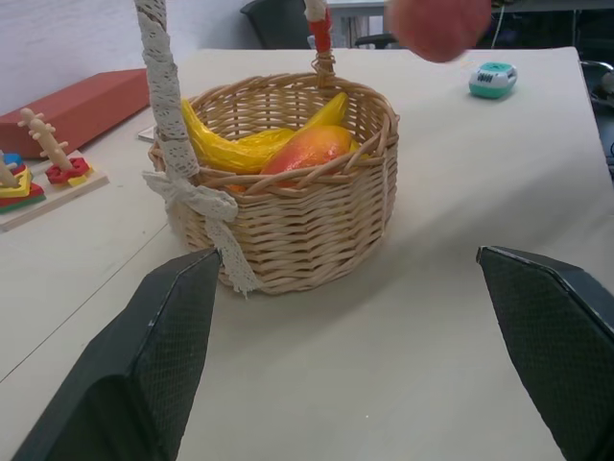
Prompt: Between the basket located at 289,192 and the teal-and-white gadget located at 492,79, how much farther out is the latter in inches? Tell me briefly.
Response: The gap is 10.7 inches.

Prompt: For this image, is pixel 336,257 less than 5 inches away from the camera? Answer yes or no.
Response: no

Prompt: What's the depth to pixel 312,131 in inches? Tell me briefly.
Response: Estimated at 11.4 inches.

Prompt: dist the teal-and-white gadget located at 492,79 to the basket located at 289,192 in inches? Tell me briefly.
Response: I'd say 16.1 inches.

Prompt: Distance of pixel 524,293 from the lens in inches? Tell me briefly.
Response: Close to 3.2 inches.

